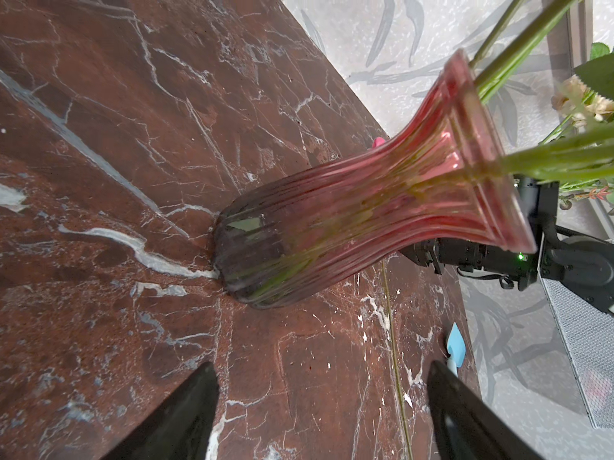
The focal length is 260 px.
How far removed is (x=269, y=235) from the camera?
187mm

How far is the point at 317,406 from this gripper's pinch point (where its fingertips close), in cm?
21.3

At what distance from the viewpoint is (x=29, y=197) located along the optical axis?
0.166 m

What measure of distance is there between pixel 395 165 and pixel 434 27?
548mm

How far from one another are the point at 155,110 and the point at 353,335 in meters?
0.321

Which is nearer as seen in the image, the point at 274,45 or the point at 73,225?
the point at 73,225

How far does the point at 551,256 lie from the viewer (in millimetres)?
282

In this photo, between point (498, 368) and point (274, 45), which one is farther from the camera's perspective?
point (498, 368)

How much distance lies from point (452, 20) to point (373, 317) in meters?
0.547

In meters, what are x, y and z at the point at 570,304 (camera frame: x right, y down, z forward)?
(0.598, 0.159, 0.550)

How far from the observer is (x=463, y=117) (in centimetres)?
9.5

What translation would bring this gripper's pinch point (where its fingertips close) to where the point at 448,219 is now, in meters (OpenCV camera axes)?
(0.061, -0.055, 0.022)

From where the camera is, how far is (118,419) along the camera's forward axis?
0.164 meters

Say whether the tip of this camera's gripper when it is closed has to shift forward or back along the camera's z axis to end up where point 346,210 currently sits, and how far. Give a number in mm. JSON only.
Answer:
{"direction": "forward", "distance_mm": 58}

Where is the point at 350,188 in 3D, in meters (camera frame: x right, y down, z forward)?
(0.026, -0.023, 0.149)

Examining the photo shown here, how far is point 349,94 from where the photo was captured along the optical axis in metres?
0.561

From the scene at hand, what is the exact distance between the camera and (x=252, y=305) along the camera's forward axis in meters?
0.229

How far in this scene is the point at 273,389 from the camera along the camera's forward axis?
24.1 centimetres

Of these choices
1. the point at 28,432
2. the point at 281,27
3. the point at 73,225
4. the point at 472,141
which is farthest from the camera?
the point at 281,27

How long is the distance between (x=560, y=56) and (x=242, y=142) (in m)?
0.688

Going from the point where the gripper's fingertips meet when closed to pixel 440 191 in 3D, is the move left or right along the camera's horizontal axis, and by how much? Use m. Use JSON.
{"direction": "right", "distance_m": 0.055}

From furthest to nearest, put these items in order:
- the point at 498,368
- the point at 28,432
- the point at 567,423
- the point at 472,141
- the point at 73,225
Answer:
the point at 498,368 > the point at 567,423 > the point at 73,225 > the point at 28,432 > the point at 472,141

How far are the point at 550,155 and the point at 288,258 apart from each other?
5.67 inches

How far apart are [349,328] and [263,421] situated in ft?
0.494

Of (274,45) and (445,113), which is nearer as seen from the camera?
(445,113)

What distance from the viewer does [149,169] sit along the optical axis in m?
0.219

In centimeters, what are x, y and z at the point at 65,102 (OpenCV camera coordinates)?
(-16.9, -8.4, 19.2)
